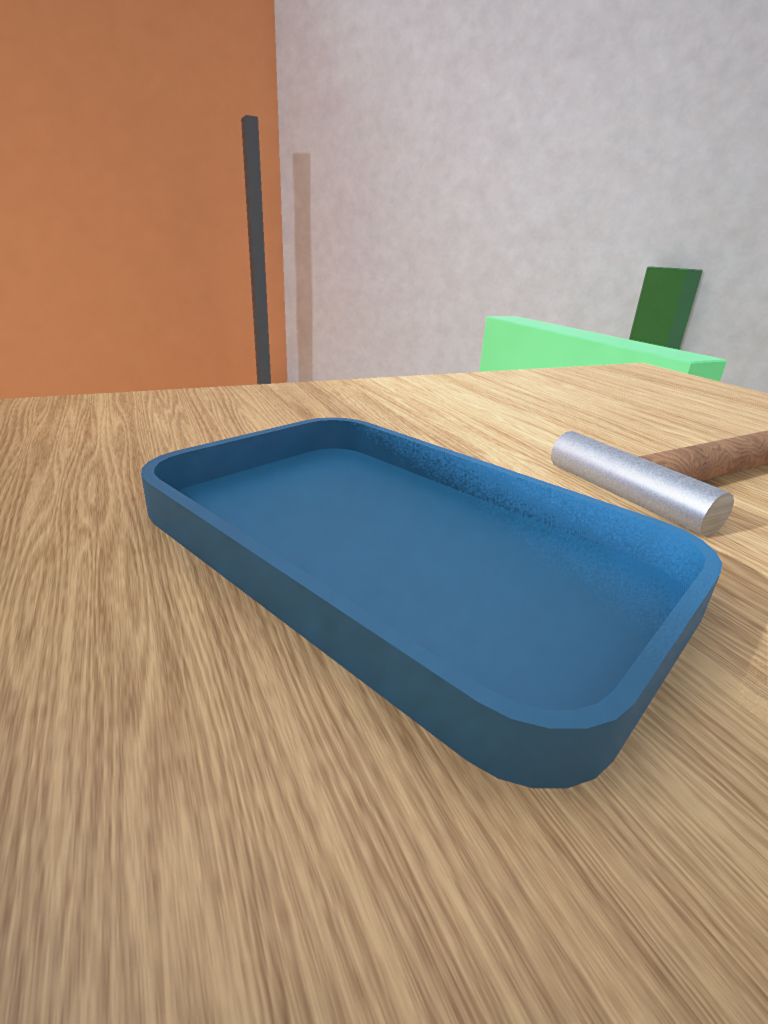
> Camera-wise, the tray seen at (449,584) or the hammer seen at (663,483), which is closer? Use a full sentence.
In the depth comparison of the tray seen at (449,584) and the hammer seen at (663,483), the closer one is the tray.
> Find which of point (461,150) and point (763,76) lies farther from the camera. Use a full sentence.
For point (461,150) versus point (763,76), the deeper object is point (461,150).
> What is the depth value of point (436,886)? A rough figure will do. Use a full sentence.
From the viewpoint of this photo, point (436,886) is 12 centimetres away.
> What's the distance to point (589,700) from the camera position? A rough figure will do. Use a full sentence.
The distance between the camera and point (589,700) comes out to 17 centimetres.
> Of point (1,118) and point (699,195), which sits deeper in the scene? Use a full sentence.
Between point (1,118) and point (699,195), the more distant from the lens is point (699,195).
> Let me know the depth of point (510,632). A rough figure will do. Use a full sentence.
Measured from the camera, point (510,632) is 20 centimetres away.
